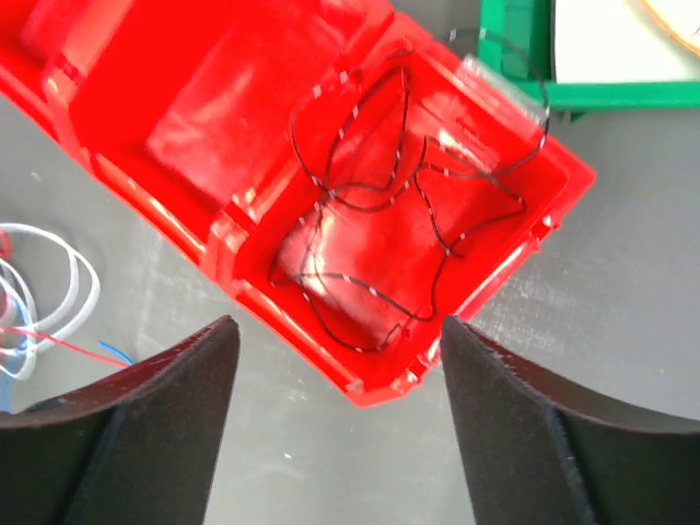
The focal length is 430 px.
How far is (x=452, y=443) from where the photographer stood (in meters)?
0.30

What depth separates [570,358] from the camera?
0.28 metres

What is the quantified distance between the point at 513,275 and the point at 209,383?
0.22m

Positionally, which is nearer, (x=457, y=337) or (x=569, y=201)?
(x=457, y=337)

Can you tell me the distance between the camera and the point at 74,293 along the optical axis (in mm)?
323

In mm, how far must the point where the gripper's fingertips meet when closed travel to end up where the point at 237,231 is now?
92

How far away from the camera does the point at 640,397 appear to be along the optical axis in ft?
0.90

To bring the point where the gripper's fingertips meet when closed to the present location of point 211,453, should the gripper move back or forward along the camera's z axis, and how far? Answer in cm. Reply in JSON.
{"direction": "back", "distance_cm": 3.2}

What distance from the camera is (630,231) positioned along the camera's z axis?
0.27m

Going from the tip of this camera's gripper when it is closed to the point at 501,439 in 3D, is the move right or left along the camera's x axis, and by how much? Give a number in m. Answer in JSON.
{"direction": "right", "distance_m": 0.037}

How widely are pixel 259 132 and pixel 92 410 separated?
0.808ft

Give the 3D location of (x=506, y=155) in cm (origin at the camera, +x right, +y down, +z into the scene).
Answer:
(8.3, -5.8, 22.5)

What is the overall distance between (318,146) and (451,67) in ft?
0.23

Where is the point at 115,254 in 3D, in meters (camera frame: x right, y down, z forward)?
(-0.174, -0.009, 0.316)

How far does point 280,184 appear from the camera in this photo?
20.9cm

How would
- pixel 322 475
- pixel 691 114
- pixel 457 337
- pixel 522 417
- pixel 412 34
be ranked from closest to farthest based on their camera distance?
1. pixel 522 417
2. pixel 457 337
3. pixel 412 34
4. pixel 691 114
5. pixel 322 475

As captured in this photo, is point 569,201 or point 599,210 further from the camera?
point 599,210

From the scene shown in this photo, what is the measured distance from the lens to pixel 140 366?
0.10m

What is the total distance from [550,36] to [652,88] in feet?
0.22

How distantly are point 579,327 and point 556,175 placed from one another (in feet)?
0.41

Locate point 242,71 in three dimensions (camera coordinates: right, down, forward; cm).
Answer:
(-7.2, -12.9, 28.3)

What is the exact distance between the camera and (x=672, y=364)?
0.27 m

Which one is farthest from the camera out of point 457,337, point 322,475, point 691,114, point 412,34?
point 322,475

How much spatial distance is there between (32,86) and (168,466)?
11.19 inches

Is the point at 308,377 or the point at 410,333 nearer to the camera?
the point at 410,333

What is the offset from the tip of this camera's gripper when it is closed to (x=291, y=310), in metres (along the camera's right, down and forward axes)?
(-0.032, 0.006, 0.111)

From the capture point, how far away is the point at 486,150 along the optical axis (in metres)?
0.25
